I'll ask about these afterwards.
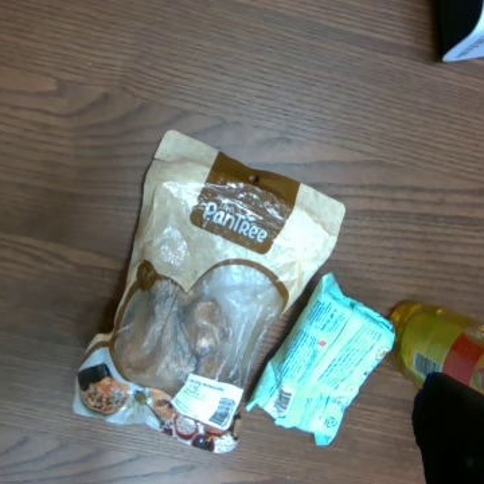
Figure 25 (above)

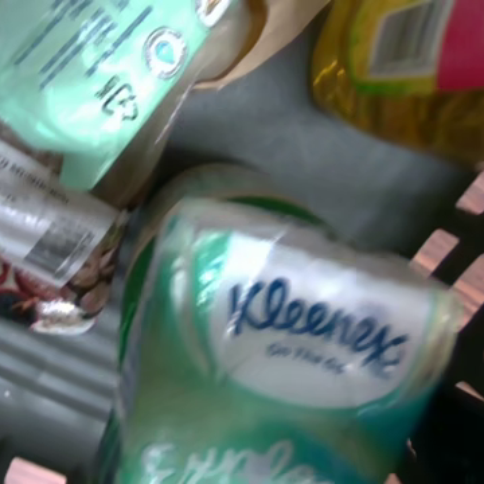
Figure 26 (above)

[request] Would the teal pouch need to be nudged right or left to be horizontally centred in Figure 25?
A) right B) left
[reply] B)
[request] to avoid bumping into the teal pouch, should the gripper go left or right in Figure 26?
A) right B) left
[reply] A)
